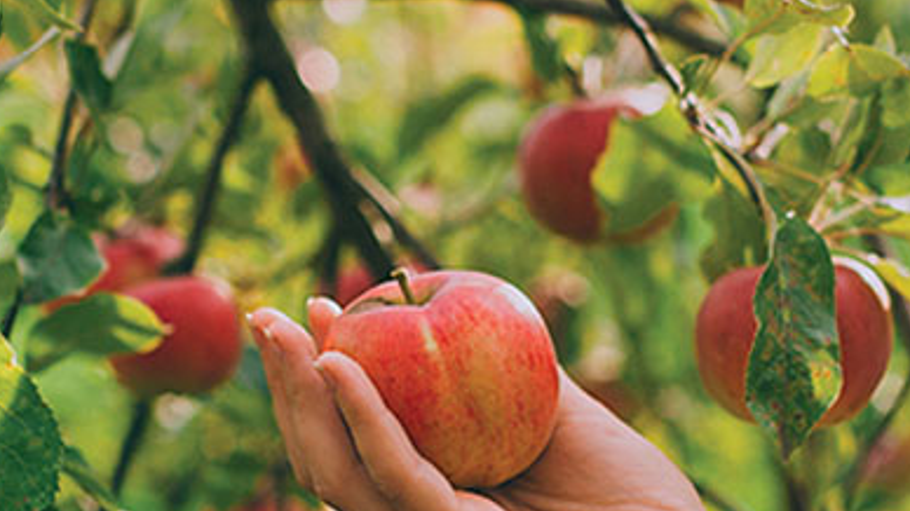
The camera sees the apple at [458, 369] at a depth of 53.7 centimetres.
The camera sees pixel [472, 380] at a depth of 54.0 centimetres.
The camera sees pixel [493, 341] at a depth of 54.7 centimetres.
